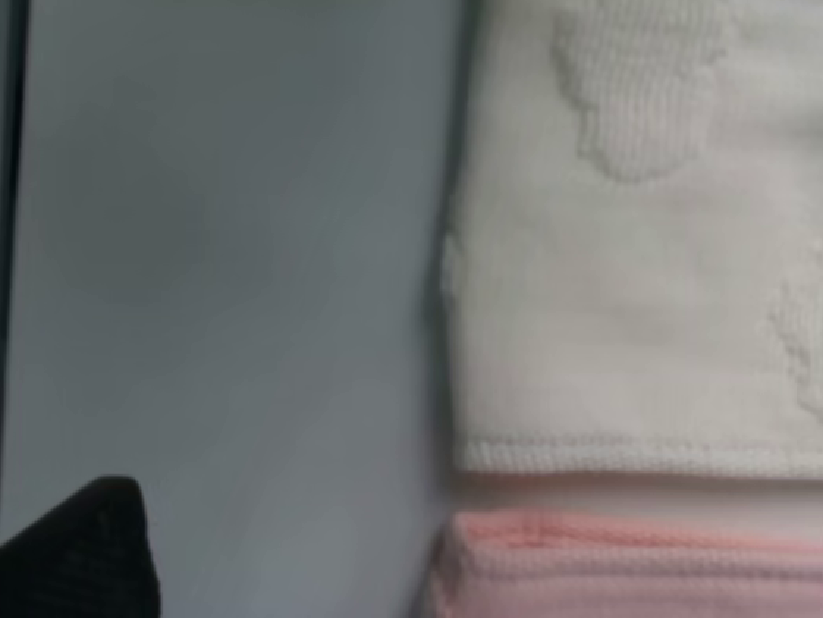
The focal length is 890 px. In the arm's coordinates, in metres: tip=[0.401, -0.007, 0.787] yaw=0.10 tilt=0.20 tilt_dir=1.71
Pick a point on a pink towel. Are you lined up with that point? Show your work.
Pink towel: at (657, 573)
Going straight down, the gripper lands at: (479, 390)
Gap right in the image ≈ 0.034 m
Gap up in the image ≈ -0.034 m
Image right, in the arm's axes = (cos(yaw), sin(yaw)) = (cos(0.10), sin(0.10)) = (0.995, 0.100)
Image up, in the arm's axes = (-sin(yaw), cos(yaw)) = (-0.100, 0.995)
Move = gap right * image right + gap up * image up = 0.034 * (0.995, 0.100) + (-0.034) * (-0.100, 0.995) = (0.037, -0.030) m
New position = tip + move = (0.401, -0.007) + (0.037, -0.030) = (0.438, -0.037) m
Length of the move = sqrt(0.037^2 + (-0.030)^2) = 0.048 m
Lined up (within 0.02 m)? 0.048 >= 0.02, so no
